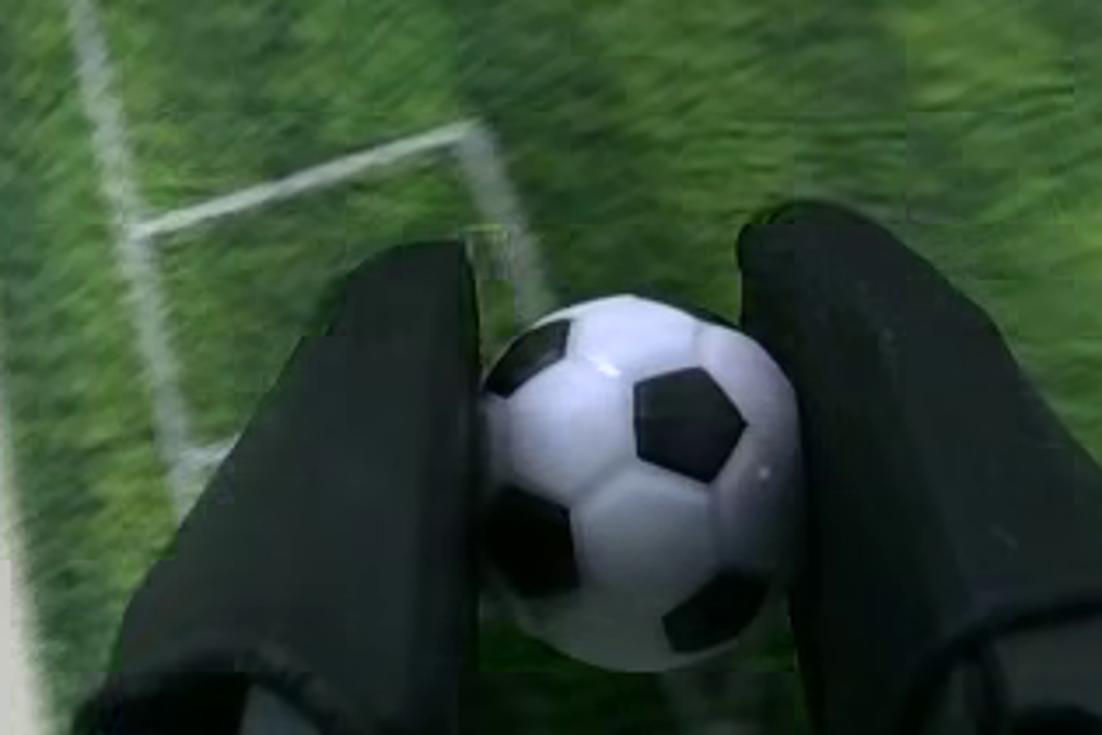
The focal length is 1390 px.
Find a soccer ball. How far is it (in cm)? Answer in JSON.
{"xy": [638, 477], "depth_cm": 7.8}
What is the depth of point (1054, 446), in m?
0.069
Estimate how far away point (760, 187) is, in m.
0.120
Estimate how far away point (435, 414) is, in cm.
7.4
